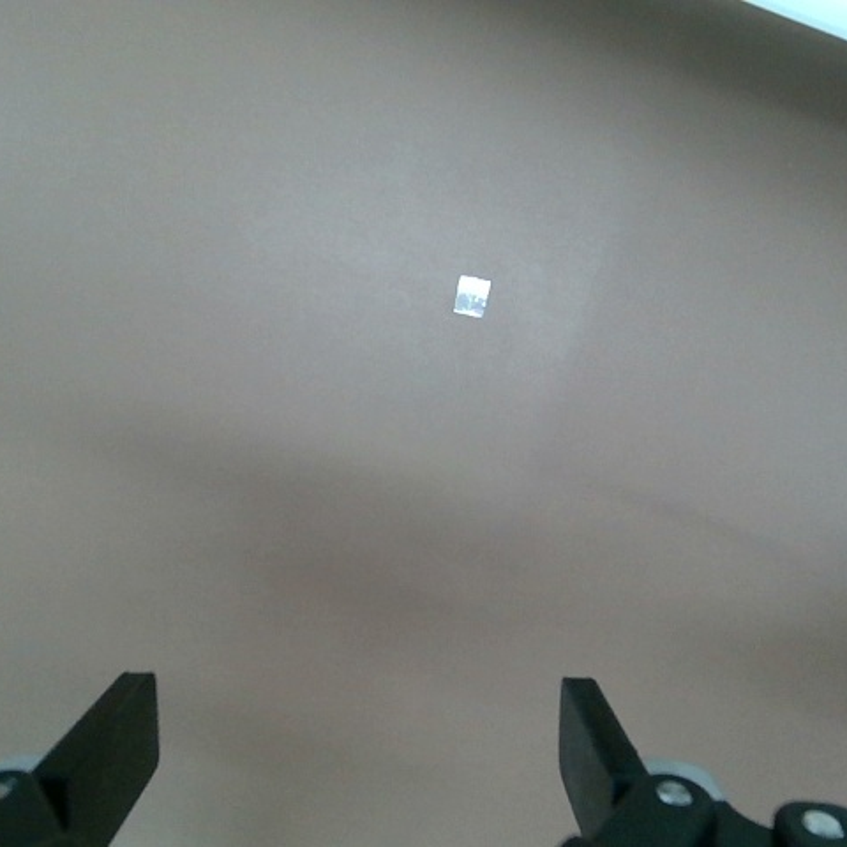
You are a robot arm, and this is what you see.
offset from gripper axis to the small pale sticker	6.3 centimeters right, 13.3 centimeters up
